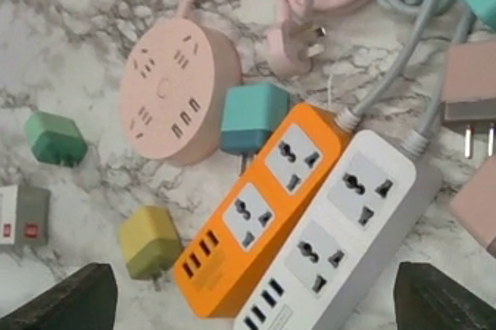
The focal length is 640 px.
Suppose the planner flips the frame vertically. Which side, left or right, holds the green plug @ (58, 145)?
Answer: Left.
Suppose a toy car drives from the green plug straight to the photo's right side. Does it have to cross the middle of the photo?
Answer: Yes.
